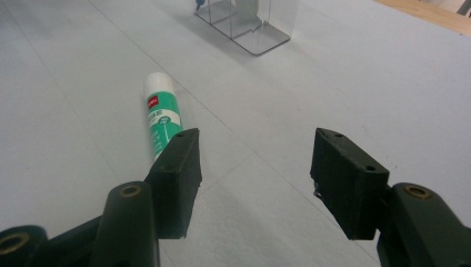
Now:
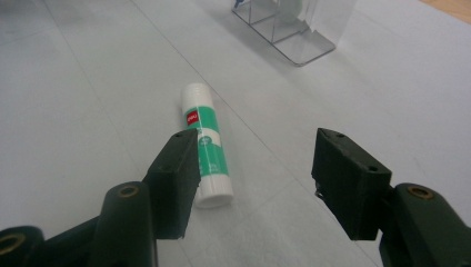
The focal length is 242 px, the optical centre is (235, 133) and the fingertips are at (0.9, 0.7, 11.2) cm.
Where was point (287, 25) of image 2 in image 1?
[245, 22]
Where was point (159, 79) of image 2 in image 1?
[124, 76]
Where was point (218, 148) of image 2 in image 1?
[177, 127]
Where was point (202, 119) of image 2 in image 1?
[163, 103]
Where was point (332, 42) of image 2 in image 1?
[287, 34]
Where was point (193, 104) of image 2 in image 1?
[154, 90]
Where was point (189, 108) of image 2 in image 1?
[150, 94]
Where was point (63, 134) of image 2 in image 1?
[29, 130]
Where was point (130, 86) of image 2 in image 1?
[96, 83]
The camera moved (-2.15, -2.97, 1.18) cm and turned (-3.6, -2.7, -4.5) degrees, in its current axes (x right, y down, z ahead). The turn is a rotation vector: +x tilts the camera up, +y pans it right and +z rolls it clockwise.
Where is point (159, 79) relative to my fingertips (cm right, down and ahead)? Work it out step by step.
Same point in image 1: (124, 76)
Lens distortion: small
Corrected for the turn = (124, 76) rotated by (3.6, 2.7, 4.5) degrees = (141, 53)
Shift in y = 53 - 79 = -26 px
Pixels from centre = 53 - 133 = -80 px
Depth = (focal length * move down - pixels from centre * move ahead) / shift = (242 * (-2.97) - (-80) * 1.18) / (-26) = (-718.74 - (-94.4)) / (-26) = -624.34 / (-26) = 24.0 cm
Right of the camera = (x - centre x) * depth / focal length = (159 - 235) * 24.0 / 242 = -7.5 cm
Down from the camera = (y - centre y) * depth / focal length = (79 - 133) * 24.0 / 242 = -5.4 cm
Offset = (right, down, depth) - fingertips = (-7.5, -5.4, 24.0) - (0.9, 0.7, 11.2) = (-8.4, -6.1, 12.8) cm
Between the fingers? no
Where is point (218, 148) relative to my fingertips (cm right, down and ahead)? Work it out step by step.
Same point in image 1: (177, 127)
Lens distortion: small
Corrected for the turn = (177, 127) rotated by (3.6, 2.7, 4.5) degrees = (190, 108)
Shift in y = 108 - 148 = -40 px
Pixels from centre = 108 - 133 = -25 px
Depth = (focal length * move down - pixels from centre * move ahead) / shift = (242 * (-2.97) - (-25) * 1.18) / (-40) = (-718.74 - (-29.5)) / (-40) = -689.24 / (-40) = 17.2 cm
Right of the camera = (x - centre x) * depth / focal length = (218 - 235) * 17.2 / 242 = -1.2 cm
Down from the camera = (y - centre y) * depth / focal length = (148 - 133) * 17.2 / 242 = 1.1 cm
Offset = (right, down, depth) - fingertips = (-1.2, 1.1, 17.2) - (0.9, 0.7, 11.2) = (-2.1, 0.4, 6.0) cm
Between the fingers? no
